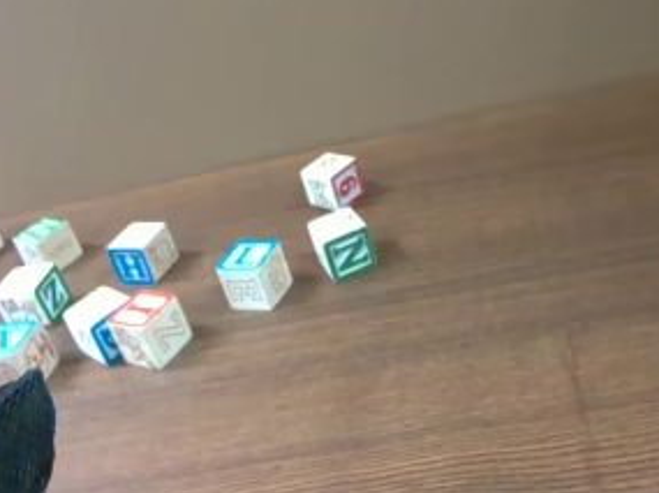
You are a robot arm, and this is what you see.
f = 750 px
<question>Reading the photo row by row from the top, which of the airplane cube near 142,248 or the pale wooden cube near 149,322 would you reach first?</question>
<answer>the airplane cube</answer>
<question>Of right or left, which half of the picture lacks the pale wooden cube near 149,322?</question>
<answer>right</answer>
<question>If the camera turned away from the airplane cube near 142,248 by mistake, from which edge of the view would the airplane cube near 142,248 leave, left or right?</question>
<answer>left</answer>
